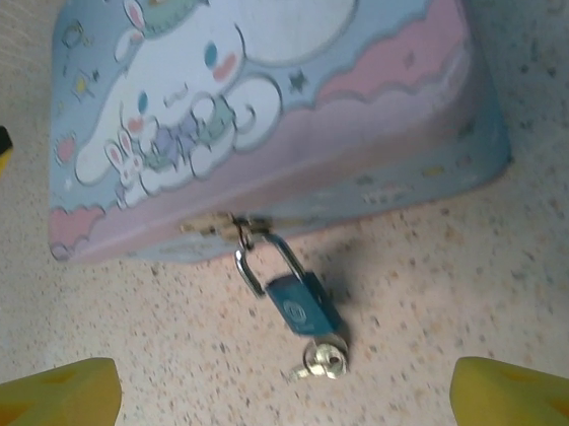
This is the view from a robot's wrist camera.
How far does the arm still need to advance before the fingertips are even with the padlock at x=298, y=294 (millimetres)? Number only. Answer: 56
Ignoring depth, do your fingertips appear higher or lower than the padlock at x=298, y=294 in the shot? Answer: lower
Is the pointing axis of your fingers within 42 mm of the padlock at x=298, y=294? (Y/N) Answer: Y
